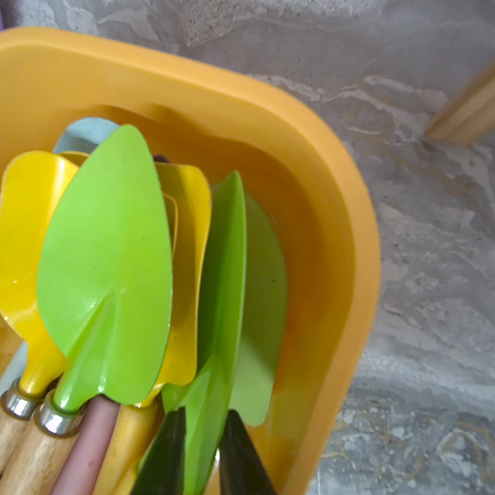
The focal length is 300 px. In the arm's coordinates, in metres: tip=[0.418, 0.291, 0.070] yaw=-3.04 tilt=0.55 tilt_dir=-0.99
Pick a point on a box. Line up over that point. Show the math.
Box: pixel (358, 279)
Where the gripper would land: (206, 426)
Offset right in the picture ≈ 0.042 m
Offset up in the picture ≈ 0.044 m
Picture right, in the arm's axes = (cos(yaw), sin(yaw)) = (cos(-3.04), sin(-3.04)) = (-0.995, -0.101)
Picture up, in the arm's axes = (-sin(yaw), cos(yaw)) = (0.101, -0.995)
Move = offset right × picture right + offset up × picture up = 0.042 × (-0.995, -0.101) + 0.044 × (0.101, -0.995) = (-0.037, -0.048) m
New position = tip + move = (0.418, 0.291) + (-0.037, -0.048) = (0.381, 0.243) m
Length of the move = √((-0.037)² + (-0.048)²) = 0.061 m
Lined up already (within 0.02 m)? 0.061 ≥ 0.02, so no
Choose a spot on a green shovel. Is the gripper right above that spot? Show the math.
Green shovel: pixel (229, 270)
Where the gripper would land: (206, 426)
Offset right in the picture ≈ 0.008 m
Offset up in the picture ≈ 0.045 m
Picture right, in the arm's axes = (cos(yaw), sin(yaw)) = (cos(-3.04), sin(-3.04)) = (-0.995, -0.101)
Picture up, in the arm's axes = (-sin(yaw), cos(yaw)) = (0.101, -0.995)
Move = offset right × picture right + offset up × picture up = 0.008 × (-0.995, -0.101) + 0.045 × (0.101, -0.995) = (-0.003, -0.046) m
New position = tip + move = (0.418, 0.291) + (-0.003, -0.046) = (0.415, 0.245) m
Length of the move = √((-0.003)² + (-0.046)²) = 0.046 m
Lined up (within 0.02 m)? 0.046 ≥ 0.02, so no
